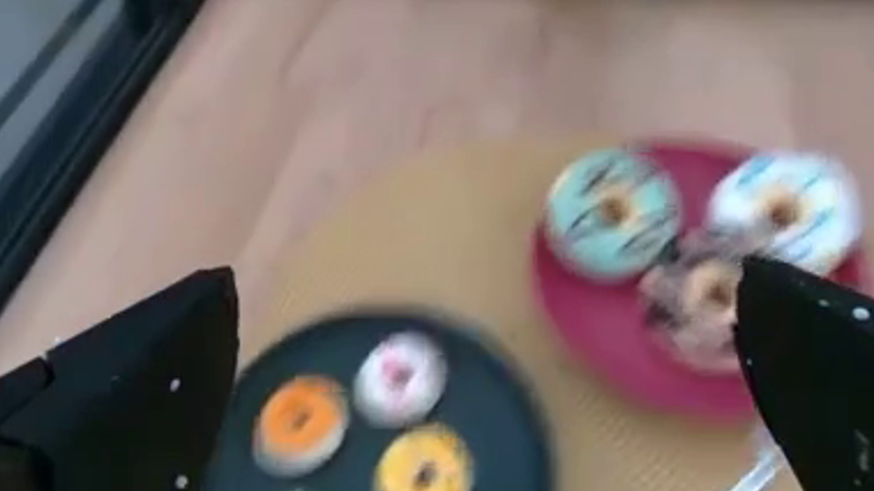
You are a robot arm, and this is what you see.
**Question:** Going from the bottom of the image toward the top, which do you get to later: the orange donut at <305, 411> or the mint-green donut at <614, 215>?
(A) the mint-green donut
(B) the orange donut
**Answer:** (A)

**Question:** From the camera's view, which way should the yellow-iced donut at <423, 473> be slid if it is meant to get closer to the mint-green donut at <614, 215> sideways: left or right?
(A) left
(B) right
**Answer:** (B)

**Question:** Of the yellow-iced donut at <423, 473> or the mint-green donut at <614, 215>, which would a right-moving sweep hit last?
(A) the mint-green donut
(B) the yellow-iced donut
**Answer:** (A)

